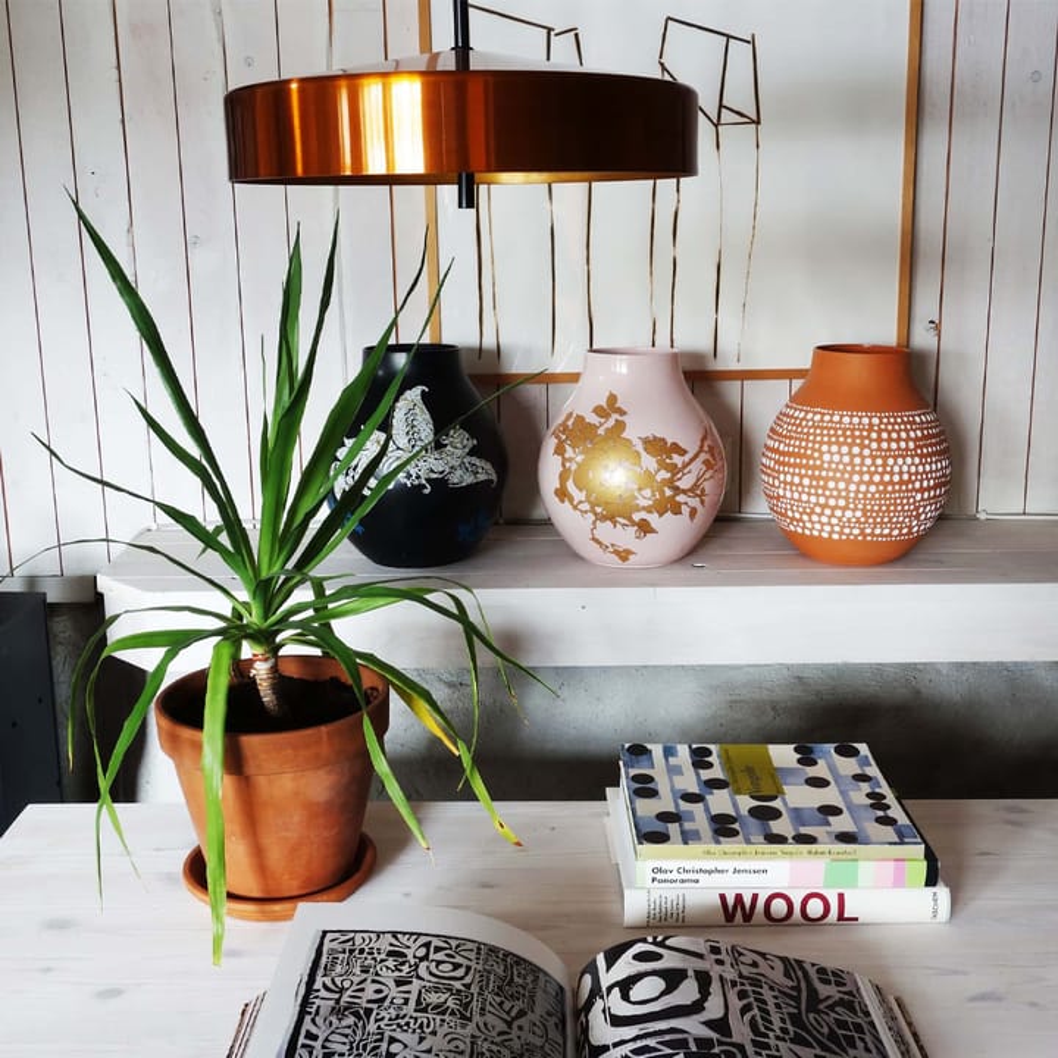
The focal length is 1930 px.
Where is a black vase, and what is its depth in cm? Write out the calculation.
Pixel: (444, 466)
Edges: (426, 563), (435, 346)
Size in the image = √((435 − 426)² + (563 − 346)²) = 217 px
True size ≈ 27.6 cm
Distance from the camera = focal length × true size / size in the image = 1930 × 27.6 / 217 = 245.5 cm
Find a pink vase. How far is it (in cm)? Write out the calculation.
Pixel: (632, 462)
Edges: (631, 565), (632, 348)
Size in the image = √((632 − 631)² + (565 − 348)²) = 217 px
True size ≈ 27.6 cm
Distance from the camera = focal length × true size / size in the image = 1930 × 27.6 / 217 = 245.5 cm
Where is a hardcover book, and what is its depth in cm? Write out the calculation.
Pixel: (761, 895)
Edges: (617, 877), (949, 916)
Size in the image = √((949 − 617)² + (916 − 877)²) = 334 px
True size ≈ 31.6 cm
Distance from the camera = focal length × true size / size in the image = 1930 × 31.6 / 334 = 182.6 cm
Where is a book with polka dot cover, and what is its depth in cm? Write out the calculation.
Pixel: (761, 801)
Edges: (623, 792), (905, 813)
Size in the image = √((905 − 623)² + (813 − 792)²) = 283 px
True size ≈ 28.1 cm
Distance from the camera = focal length × true size / size in the image = 1930 × 28.1 / 283 = 191.6 cm
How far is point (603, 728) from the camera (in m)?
2.759
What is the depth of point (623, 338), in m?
2.621
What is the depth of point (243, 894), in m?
1.850
